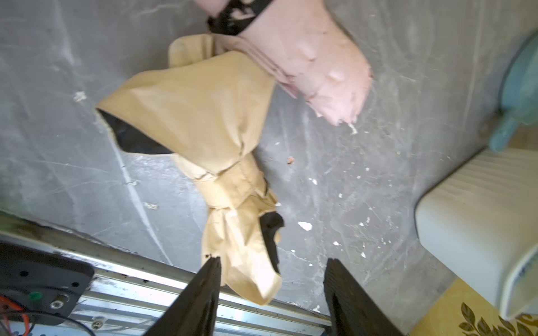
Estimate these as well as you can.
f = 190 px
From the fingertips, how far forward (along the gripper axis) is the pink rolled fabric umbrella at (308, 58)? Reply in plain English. The forward offset of the pink rolled fabric umbrella at (308, 58) from the gripper's fingertips along the gripper's axis is 11.1 centimeters.
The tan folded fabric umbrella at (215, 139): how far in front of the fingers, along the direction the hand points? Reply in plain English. The forward offset of the tan folded fabric umbrella at (215, 139) from the gripper's fingertips along the gripper's axis is 6.9 centimeters.
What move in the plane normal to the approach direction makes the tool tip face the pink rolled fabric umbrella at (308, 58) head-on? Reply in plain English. To aim the arm at the pink rolled fabric umbrella at (308, 58), jog it 3.2 centimeters right and 9.0 centimeters up.
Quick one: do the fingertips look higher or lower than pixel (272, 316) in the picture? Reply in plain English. In the picture, the fingertips appear higher than pixel (272, 316).
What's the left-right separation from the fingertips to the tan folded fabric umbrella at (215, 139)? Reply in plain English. The side-to-side move that centers the gripper on the tan folded fabric umbrella at (215, 139) is 4.0 centimeters left.
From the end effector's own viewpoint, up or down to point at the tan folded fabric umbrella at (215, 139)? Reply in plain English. To face the tan folded fabric umbrella at (215, 139) head-on, the arm should shift in its camera frame up.
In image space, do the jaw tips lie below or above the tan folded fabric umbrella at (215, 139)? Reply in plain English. In the image, the jaw tips are below the tan folded fabric umbrella at (215, 139).
